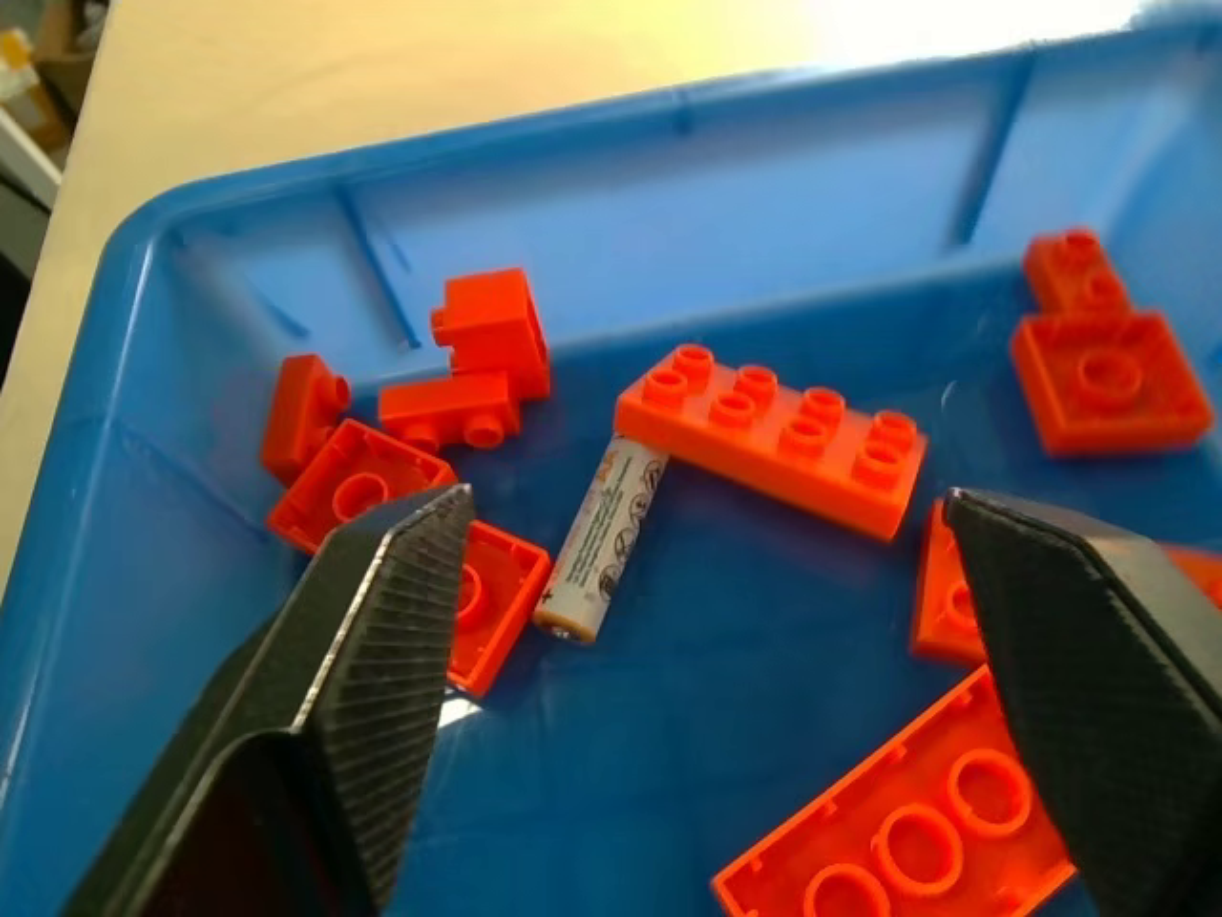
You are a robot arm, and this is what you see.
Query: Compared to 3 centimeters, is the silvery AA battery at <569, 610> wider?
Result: No.
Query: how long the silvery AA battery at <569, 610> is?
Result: Around 4.5 centimeters.
